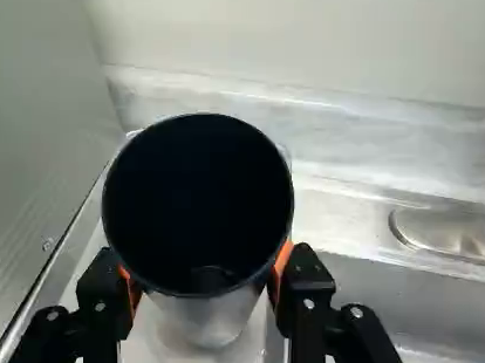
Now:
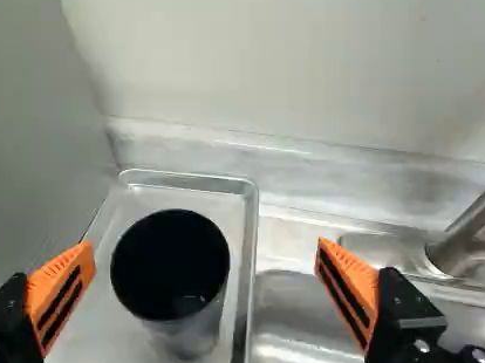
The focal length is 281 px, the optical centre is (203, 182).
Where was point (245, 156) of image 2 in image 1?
[275, 113]
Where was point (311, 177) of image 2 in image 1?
[355, 140]
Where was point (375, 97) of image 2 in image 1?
[455, 32]
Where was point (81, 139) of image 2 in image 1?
[73, 86]
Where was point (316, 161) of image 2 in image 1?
[365, 119]
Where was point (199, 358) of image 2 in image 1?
[220, 354]
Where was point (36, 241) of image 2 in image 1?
[18, 212]
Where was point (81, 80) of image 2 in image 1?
[70, 5]
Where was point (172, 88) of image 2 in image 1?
[187, 25]
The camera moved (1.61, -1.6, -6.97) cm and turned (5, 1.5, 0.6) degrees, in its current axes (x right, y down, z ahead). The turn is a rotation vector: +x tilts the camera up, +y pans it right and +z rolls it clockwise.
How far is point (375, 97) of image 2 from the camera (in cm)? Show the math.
Match in image 1: (455, 32)
Lens distortion: too large to triangulate
Depth: about 34.7 cm
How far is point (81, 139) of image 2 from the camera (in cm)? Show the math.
Match in image 1: (73, 86)
Lens distortion: small
Without the rotation = (73, 86) rotated by (-5, -1.5, -0.6) degrees = (67, 113)
Parallax in y = 113 - 139 = -26 px
Pixels from centre = 113 - 182 = -69 px
Depth = (focal length * move down - pixels from centre * move ahead) / parallax = (281 * (-1.6) - (-69) * (-6.97)) / (-26) = (-449.6 - 480.93) / (-26) = -930.53 / (-26) = 35.8 cm
